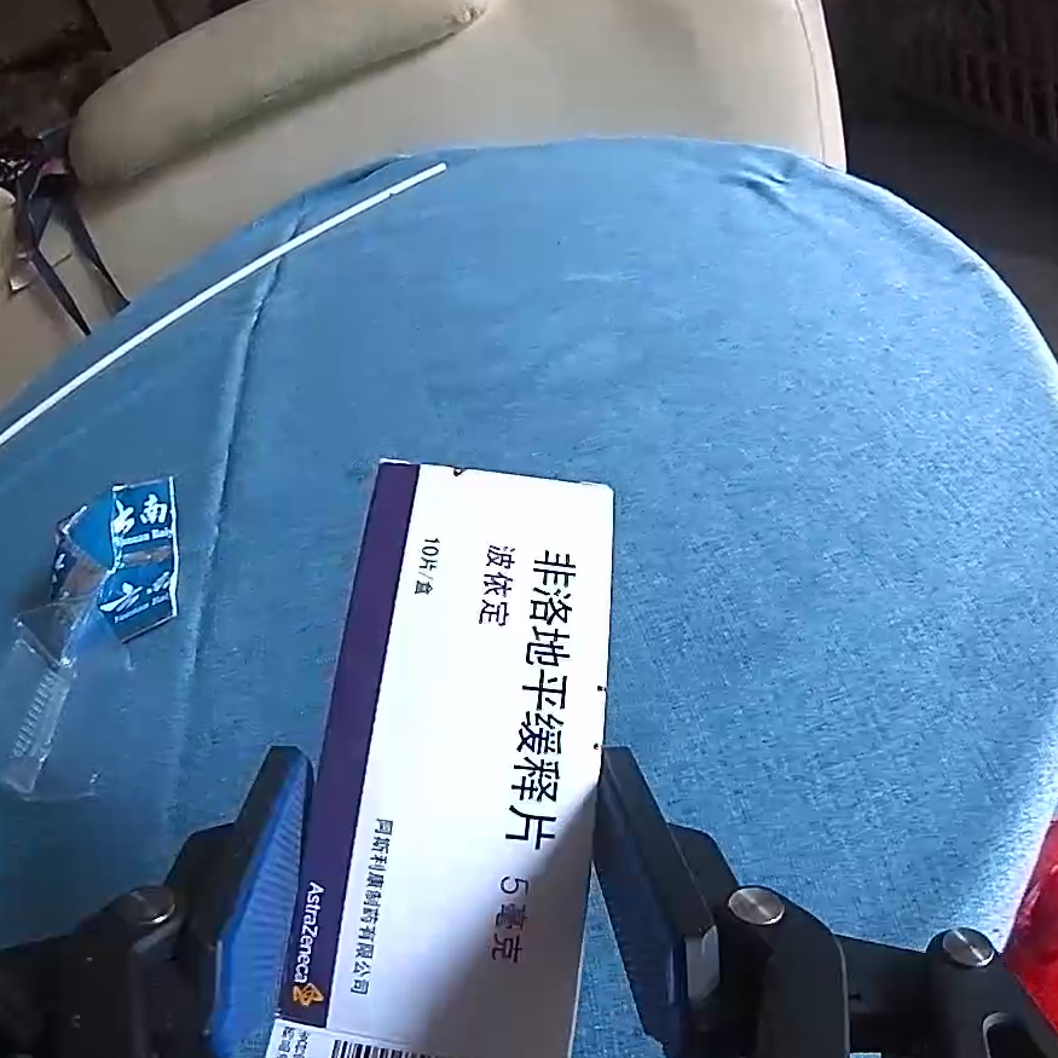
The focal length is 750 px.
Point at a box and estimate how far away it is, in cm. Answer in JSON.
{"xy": [425, 1011], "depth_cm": 9.4}
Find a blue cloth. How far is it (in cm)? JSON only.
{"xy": [834, 432], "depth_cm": 26.0}
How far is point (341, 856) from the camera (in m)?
0.108
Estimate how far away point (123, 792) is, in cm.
26.1
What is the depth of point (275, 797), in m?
0.105
